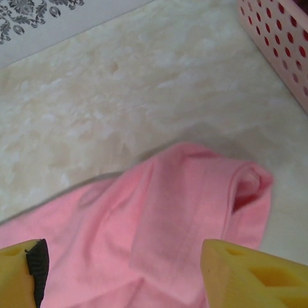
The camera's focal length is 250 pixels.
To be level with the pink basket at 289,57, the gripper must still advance 5.2 inches.
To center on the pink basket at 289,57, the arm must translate right.
